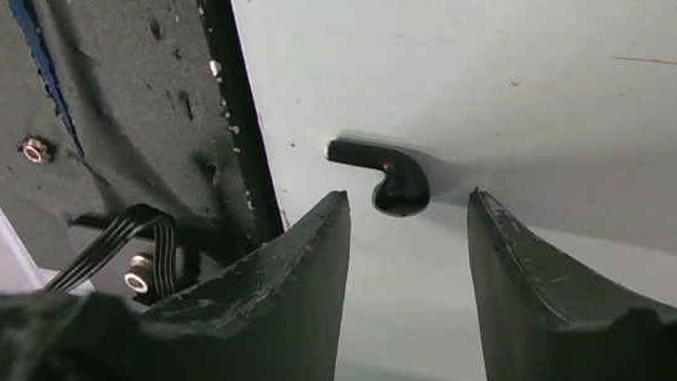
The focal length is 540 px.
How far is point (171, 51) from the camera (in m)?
0.15
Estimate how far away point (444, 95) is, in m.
0.13
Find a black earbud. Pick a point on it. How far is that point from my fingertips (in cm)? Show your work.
Where the fingertips would meet: at (408, 200), depth ≈ 14.9 cm
Black earbud: at (400, 192), depth ≈ 14.8 cm
Ahead = object depth - fingertip depth = 14.8 - 14.9 = -0.1 cm
Right of the fingertips ≈ -0.2 cm
Down from the fingertips ≈ -0.2 cm
Straight-line distance = √(ahead² + right² + down²) = √((-0.1)² + (-0.2)² + (-0.2)²) = 0.3 cm
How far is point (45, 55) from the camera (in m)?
0.16
